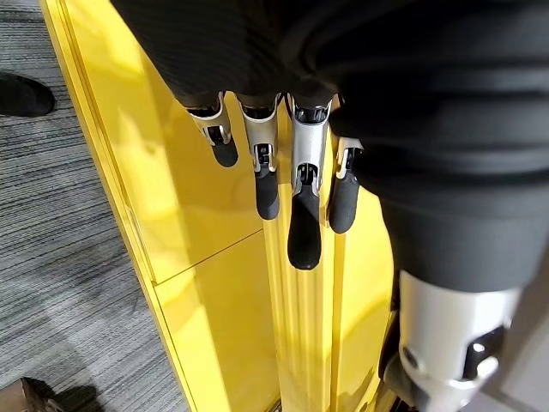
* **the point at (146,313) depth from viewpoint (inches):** 26.7
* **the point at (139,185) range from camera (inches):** 15.4
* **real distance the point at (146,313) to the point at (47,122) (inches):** 18.2
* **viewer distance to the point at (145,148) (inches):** 15.2
